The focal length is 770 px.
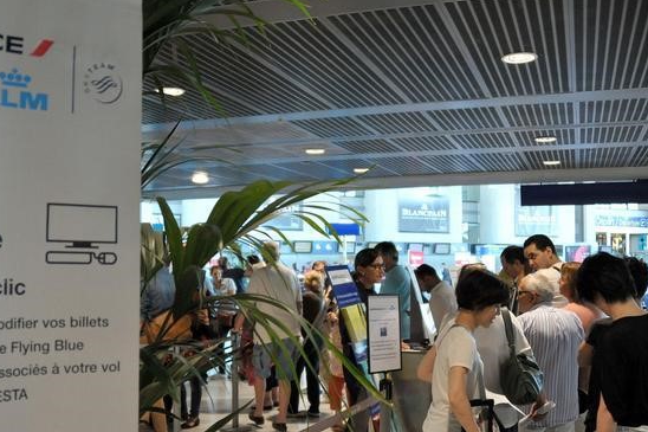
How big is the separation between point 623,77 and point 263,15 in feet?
9.00

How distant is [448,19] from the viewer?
403 cm

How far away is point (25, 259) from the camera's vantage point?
1.33 meters

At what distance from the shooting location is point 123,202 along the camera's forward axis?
4.75ft

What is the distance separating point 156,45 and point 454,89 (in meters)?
4.12

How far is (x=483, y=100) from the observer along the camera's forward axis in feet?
19.8

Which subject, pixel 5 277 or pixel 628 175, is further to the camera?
pixel 628 175

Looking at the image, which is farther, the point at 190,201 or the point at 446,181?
the point at 190,201

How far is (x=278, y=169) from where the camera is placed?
32.4ft

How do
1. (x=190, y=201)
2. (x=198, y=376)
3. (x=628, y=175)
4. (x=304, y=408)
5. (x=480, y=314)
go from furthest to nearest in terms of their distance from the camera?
(x=190, y=201)
(x=628, y=175)
(x=304, y=408)
(x=480, y=314)
(x=198, y=376)

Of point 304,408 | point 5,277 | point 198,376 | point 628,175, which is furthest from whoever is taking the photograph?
point 628,175

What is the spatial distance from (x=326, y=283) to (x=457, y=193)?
4205 mm

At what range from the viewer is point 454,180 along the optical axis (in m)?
10.9

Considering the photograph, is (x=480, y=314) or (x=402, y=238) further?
(x=402, y=238)

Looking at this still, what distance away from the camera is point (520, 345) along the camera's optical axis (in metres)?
3.71

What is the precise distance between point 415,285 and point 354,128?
1567mm

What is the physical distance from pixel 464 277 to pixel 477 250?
8.27 metres

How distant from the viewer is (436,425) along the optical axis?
3.22 metres

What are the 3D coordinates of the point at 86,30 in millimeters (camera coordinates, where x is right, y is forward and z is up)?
(-447, 1440, 350)

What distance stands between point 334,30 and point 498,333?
5.88ft

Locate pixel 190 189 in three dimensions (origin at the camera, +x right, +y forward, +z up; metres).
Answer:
(-2.14, 12.25, 0.42)

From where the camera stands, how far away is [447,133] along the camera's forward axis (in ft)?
24.6

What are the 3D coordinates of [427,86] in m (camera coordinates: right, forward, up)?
(0.73, 5.58, 0.91)
